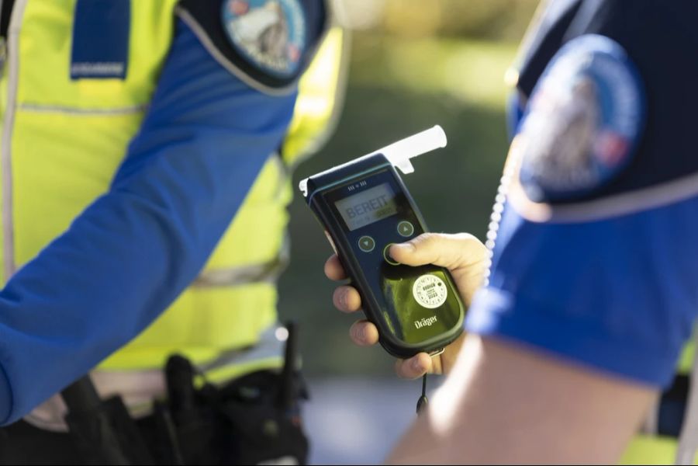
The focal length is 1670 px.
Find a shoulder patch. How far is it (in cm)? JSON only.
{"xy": [580, 120], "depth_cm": 82.4}
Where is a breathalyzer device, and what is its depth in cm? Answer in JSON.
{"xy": [369, 238], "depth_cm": 109.8}
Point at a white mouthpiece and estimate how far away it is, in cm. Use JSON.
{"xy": [402, 151], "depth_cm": 113.9}
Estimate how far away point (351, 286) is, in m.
1.08
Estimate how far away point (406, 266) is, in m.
1.09
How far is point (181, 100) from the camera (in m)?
1.27
